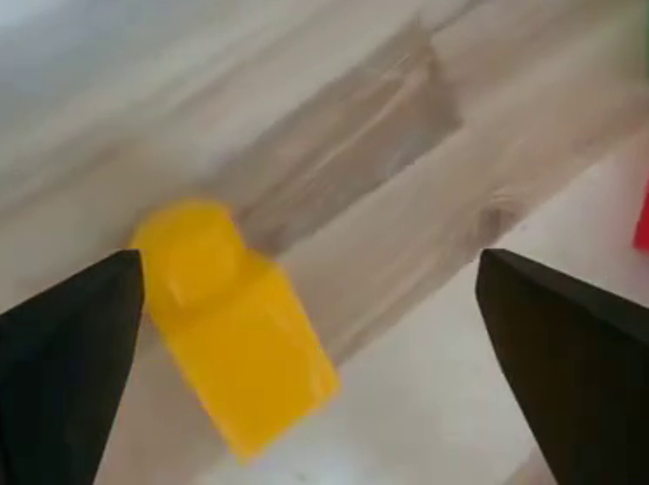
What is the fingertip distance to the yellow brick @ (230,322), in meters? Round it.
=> About 0.03 meters.
